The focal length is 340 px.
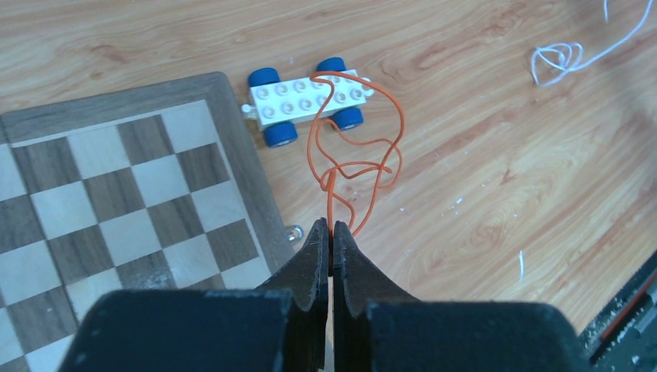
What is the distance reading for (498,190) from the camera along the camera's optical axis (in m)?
0.374

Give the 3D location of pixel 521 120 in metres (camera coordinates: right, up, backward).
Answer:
(0.225, 0.083, -0.401)

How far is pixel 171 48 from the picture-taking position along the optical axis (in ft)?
0.898

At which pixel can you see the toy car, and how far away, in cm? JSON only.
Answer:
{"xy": [298, 105], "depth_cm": 27.5}

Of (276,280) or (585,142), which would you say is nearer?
(276,280)

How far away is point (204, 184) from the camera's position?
0.805 ft

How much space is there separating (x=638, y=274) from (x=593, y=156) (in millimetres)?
166

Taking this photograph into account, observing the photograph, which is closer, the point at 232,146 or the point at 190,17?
the point at 232,146

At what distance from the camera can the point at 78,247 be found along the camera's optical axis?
21.4 cm

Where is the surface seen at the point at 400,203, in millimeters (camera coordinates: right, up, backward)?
(64, -14, -328)

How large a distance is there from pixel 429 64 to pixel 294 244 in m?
0.242

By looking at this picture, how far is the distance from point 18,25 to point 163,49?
0.307 feet

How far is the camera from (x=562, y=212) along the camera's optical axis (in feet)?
1.323

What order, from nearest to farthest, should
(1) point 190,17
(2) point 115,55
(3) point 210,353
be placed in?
(3) point 210,353
(2) point 115,55
(1) point 190,17

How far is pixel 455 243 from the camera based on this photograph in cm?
34.4

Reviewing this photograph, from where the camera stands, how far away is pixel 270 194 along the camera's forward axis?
262 millimetres

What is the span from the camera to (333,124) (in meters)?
0.311

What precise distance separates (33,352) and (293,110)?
22.9 centimetres
